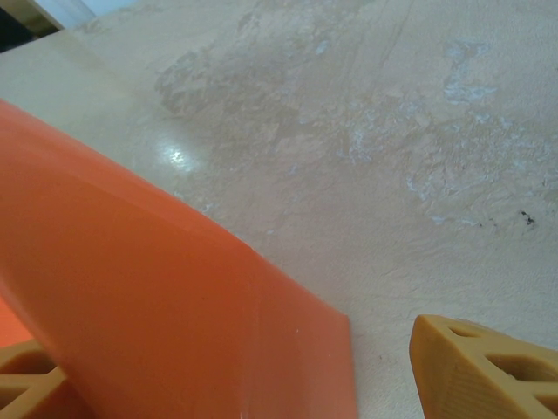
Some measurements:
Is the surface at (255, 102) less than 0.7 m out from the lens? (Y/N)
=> Y
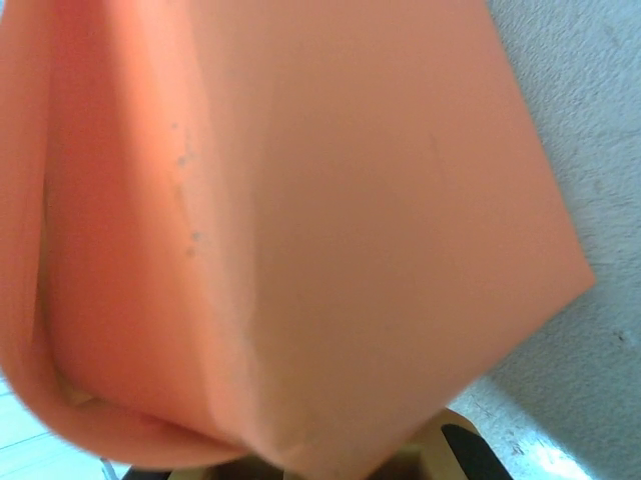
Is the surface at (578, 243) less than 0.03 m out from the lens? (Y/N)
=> N
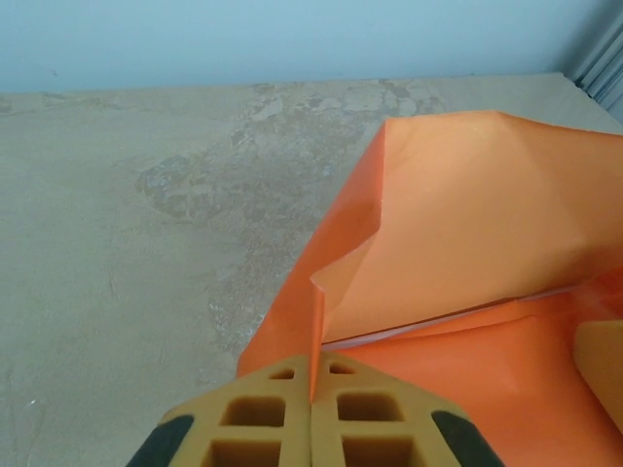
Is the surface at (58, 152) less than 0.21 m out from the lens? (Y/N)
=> N
